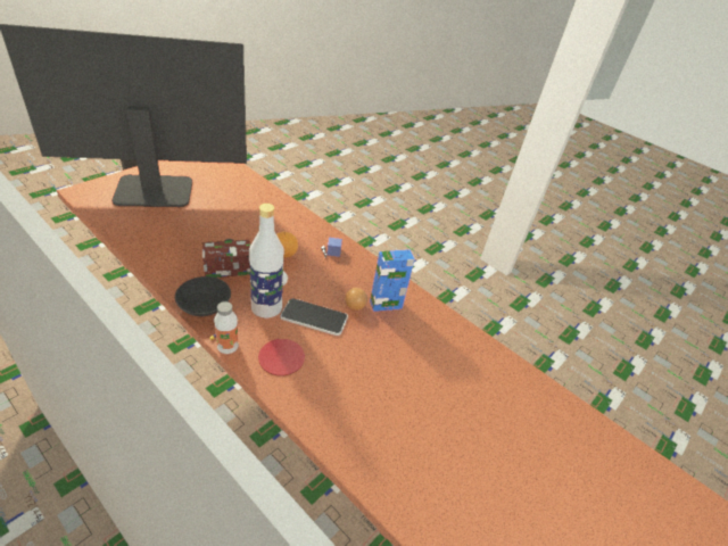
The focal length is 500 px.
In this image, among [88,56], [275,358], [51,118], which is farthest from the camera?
[51,118]

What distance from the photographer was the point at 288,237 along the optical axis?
53.68 inches

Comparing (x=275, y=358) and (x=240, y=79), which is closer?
(x=275, y=358)

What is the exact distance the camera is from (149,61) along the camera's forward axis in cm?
129.9

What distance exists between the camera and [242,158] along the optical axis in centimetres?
152.4

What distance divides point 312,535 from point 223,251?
40.96 inches

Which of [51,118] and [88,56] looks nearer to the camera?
[88,56]

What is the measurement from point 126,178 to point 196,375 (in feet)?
2.948

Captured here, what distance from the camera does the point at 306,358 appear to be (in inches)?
45.07

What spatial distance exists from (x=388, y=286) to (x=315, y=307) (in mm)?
193

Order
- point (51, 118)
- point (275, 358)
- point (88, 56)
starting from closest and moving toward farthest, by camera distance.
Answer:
point (275, 358) → point (88, 56) → point (51, 118)

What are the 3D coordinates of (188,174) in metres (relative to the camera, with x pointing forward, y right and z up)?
(1.653, -0.585, 0.328)

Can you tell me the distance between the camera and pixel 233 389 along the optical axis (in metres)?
2.064

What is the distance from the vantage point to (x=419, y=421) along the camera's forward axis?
105.9 cm

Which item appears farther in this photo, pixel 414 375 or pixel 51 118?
pixel 51 118

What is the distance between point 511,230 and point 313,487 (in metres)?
1.682

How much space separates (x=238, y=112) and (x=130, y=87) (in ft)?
0.934

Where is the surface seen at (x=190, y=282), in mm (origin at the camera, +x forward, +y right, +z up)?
(1236, -432, -24)

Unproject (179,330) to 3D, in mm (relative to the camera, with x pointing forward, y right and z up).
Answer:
(2259, -841, -261)

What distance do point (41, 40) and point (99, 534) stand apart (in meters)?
1.465

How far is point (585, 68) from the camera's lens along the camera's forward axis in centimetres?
211.8

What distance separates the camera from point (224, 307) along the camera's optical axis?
1059 millimetres

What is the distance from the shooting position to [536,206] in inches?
100.29
